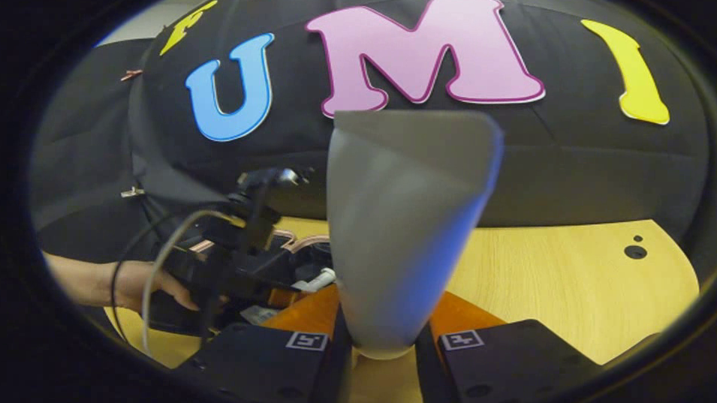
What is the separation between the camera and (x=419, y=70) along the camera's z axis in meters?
0.288

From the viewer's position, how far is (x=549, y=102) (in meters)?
0.221

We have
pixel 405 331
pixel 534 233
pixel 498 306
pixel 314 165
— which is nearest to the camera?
pixel 405 331

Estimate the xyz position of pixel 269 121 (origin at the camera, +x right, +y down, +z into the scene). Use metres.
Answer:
(-0.204, -0.201, 0.449)

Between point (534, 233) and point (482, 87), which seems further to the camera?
point (534, 233)

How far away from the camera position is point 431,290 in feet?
0.210

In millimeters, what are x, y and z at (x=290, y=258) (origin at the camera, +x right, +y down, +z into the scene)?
(-130, 121, 405)

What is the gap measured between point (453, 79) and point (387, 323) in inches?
14.21

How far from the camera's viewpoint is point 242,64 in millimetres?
365

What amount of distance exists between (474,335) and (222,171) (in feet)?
2.480

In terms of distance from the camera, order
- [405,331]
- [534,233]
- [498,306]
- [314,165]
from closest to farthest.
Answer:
1. [405,331]
2. [498,306]
3. [534,233]
4. [314,165]

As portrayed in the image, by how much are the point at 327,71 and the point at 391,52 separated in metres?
0.121

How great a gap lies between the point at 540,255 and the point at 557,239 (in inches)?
2.93

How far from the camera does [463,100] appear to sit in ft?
0.958

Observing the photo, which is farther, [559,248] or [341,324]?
[559,248]

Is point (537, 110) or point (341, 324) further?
point (537, 110)

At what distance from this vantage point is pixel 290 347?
63mm

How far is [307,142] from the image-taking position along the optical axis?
1.476 ft

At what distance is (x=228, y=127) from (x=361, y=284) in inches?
23.78

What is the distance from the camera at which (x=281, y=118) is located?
1.420 ft

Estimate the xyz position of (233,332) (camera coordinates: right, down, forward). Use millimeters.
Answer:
(-54, 60, 65)

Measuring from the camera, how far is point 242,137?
1.644ft

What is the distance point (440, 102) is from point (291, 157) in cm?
33.9
